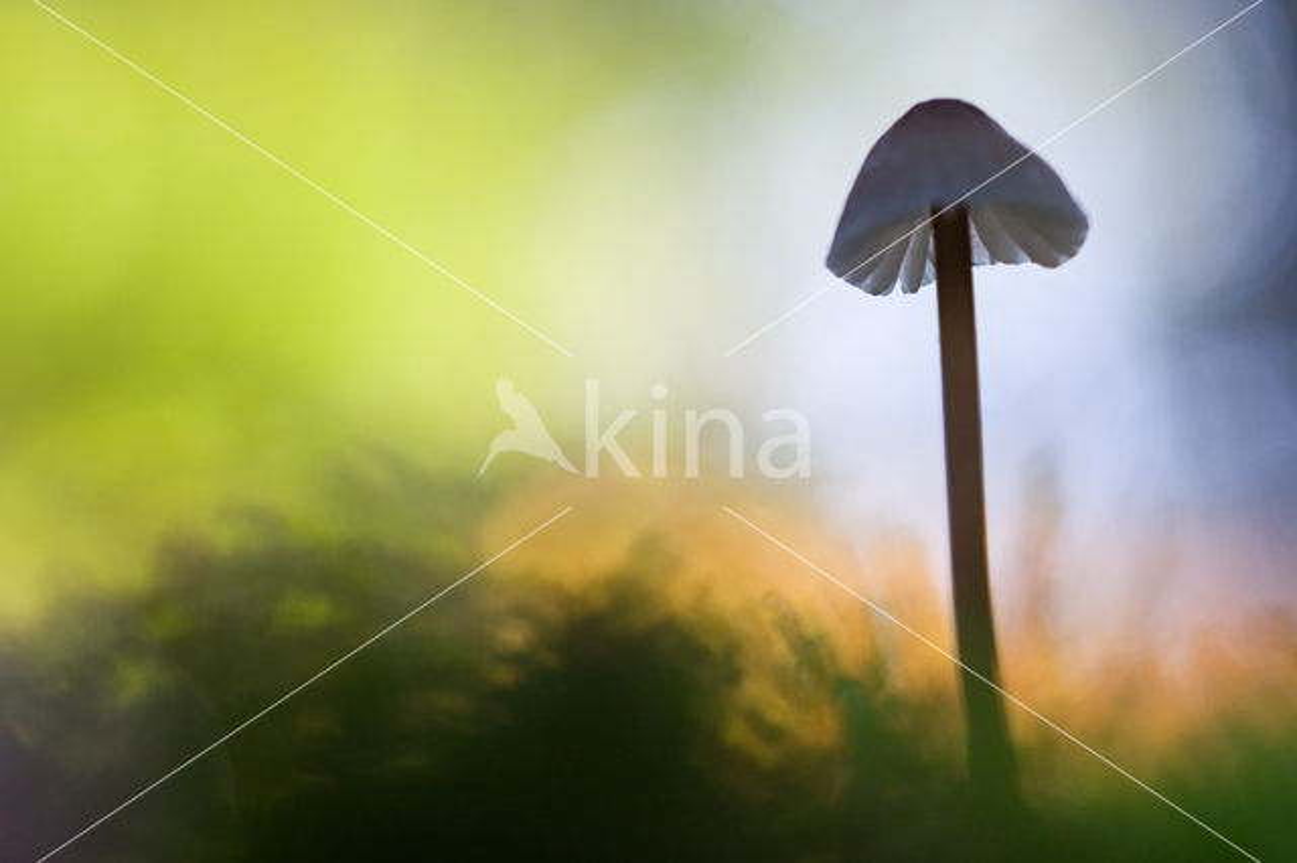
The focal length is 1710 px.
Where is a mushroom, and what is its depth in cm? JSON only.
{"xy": [912, 246], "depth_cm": 15.0}
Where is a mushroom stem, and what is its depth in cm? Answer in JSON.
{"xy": [967, 511], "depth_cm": 14.9}
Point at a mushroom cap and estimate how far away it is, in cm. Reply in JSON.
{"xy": [943, 181], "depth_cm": 14.8}
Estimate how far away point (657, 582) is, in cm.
14.7
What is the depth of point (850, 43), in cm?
15.4
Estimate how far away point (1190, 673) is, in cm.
14.8
